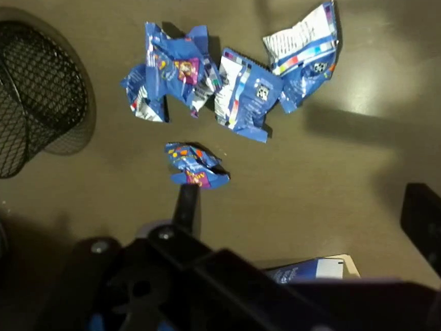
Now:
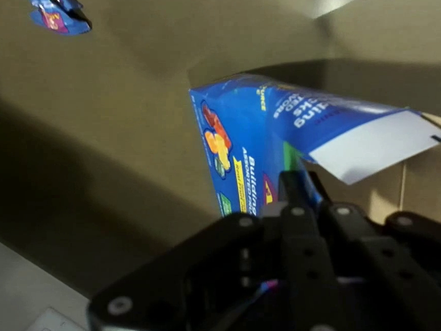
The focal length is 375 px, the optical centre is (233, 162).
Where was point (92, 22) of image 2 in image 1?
[231, 174]
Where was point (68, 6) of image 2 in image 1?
[210, 164]
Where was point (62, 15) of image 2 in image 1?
[207, 173]
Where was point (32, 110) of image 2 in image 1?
hidden
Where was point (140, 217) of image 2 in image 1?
out of view
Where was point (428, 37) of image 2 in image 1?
out of view
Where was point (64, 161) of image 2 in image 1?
hidden
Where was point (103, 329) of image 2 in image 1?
on the gripper
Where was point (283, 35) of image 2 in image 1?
out of view
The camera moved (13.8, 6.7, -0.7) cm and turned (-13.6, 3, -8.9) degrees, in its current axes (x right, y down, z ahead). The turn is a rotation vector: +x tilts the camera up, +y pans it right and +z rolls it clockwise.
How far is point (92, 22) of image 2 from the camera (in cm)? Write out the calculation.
Same point in image 1: (231, 174)
Lens distortion: small
Corrected for the turn = (231, 174) rotated by (13.6, -3, 8.9) degrees = (216, 82)
Shift in x = 216 - 92 = 124 px
Pixels from centre = 216 - 233 = -17 px
Depth = (focal length * move right - pixels from centre * move ahead) / shift = (375 * 13.8 - (-17) * (-0.7)) / 124 = (5175 - 11.9) / 124 = 5163.1 / 124 = 41.6 cm
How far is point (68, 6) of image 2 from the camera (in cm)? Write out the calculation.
Same point in image 1: (210, 164)
Lens distortion: small
Corrected for the turn = (210, 164) rotated by (13.6, -3, 8.9) degrees = (196, 68)
Shift in x = 196 - 68 = 128 px
Pixels from centre = 196 - 233 = -37 px
Depth = (focal length * move right - pixels from centre * move ahead) / shift = (375 * 13.8 - (-37) * (-0.7)) / 128 = (5175 - 25.9) / 128 = 5149.1 / 128 = 40.2 cm
